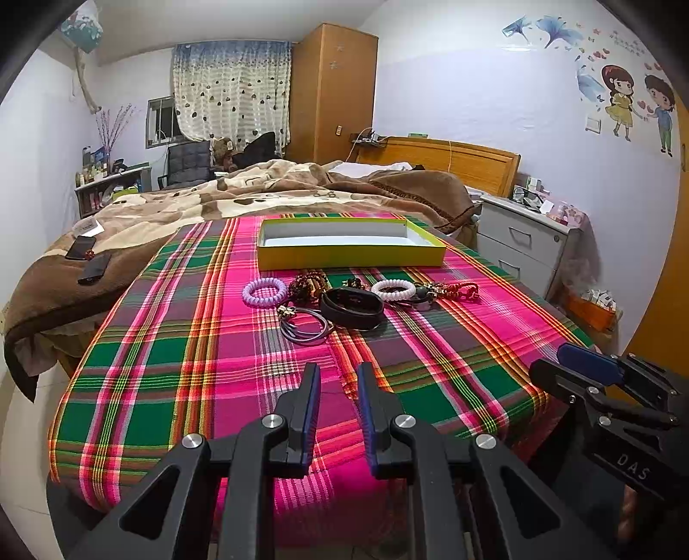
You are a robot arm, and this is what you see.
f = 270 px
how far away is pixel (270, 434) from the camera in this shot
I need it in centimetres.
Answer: 7.1
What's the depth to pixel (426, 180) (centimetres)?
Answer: 105.3
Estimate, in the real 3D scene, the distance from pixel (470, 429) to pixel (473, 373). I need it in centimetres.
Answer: 6.0
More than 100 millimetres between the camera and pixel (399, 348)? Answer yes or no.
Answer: Yes.
